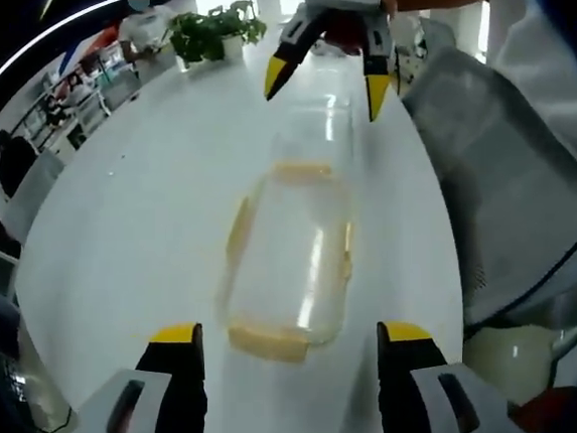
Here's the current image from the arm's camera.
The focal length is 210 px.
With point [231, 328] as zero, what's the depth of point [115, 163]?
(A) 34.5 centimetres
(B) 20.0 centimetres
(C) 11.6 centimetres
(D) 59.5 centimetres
(B)
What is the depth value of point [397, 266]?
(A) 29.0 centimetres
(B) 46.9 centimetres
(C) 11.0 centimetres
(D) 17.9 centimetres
(D)
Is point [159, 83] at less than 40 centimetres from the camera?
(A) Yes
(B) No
(B)
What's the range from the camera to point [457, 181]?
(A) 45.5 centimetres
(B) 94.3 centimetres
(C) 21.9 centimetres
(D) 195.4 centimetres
(C)
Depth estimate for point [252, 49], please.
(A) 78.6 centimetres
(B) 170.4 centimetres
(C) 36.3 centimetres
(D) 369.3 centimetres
(A)
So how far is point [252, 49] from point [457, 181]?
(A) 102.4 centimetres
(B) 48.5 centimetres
(A)
